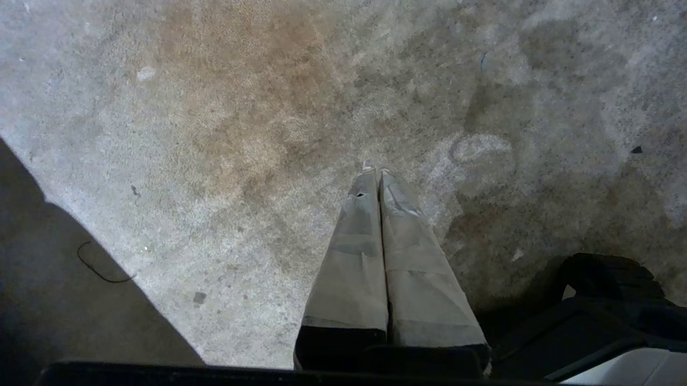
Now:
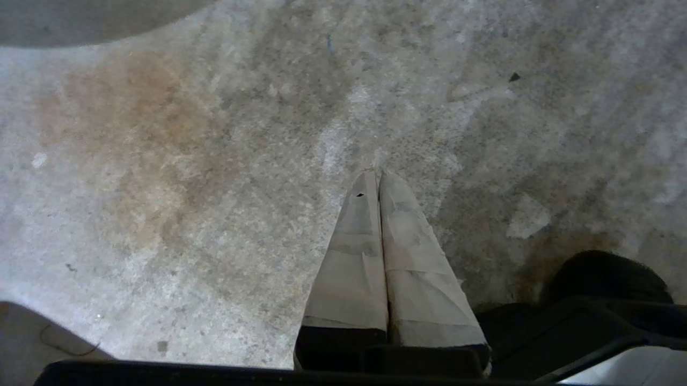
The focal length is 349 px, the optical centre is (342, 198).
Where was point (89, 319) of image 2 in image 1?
[134, 248]
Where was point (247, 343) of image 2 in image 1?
[287, 319]
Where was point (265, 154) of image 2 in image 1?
[380, 144]
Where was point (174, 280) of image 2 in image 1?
[238, 236]
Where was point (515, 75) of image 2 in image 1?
[638, 148]
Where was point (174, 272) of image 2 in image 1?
[241, 229]
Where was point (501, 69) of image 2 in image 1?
[628, 138]
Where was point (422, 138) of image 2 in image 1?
[531, 178]
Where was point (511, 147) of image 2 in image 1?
[608, 212]
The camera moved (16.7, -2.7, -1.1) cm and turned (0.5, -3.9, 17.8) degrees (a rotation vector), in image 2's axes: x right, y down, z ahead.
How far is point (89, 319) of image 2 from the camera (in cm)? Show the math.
In image 1: (134, 248)
Lens distortion: small
Corrected for the turn = (134, 248) rotated by (-0.5, 3.9, -17.8) degrees = (189, 305)
Shift in x = 189 - 89 = 100 px
Pixels from centre = 189 - 342 = -153 px
Depth = (focal length × move right - pixels from centre × move ahead) / shift = (349 × 16.7 - (-153) × (-1.1)) / 100 = (5828.3 - 168.3) / 100 = 5660 / 100 = 56.6 cm
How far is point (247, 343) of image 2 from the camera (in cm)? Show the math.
In image 1: (287, 319)
Lens distortion: small
Corrected for the turn = (287, 319) rotated by (-0.5, 3.9, -17.8) degrees = (350, 329)
Shift in x = 350 - 247 = 103 px
Pixels from centre = 350 - 342 = 8 px
Depth = (focal length × move right - pixels from centre × move ahead) / shift = (349 × 16.7 - 8 × (-1.1)) / 103 = (5828.3 - (-8.8)) / 103 = 5837.1 / 103 = 56.7 cm
